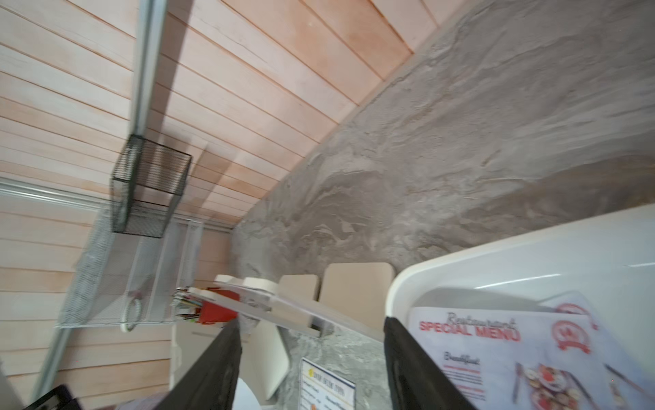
[INFO] depth at pixel 571,395 (mm): 183
[INFO] depth to pixel 436,222 (mm): 303
[INFO] pixel 573,139 depth value (mm): 217
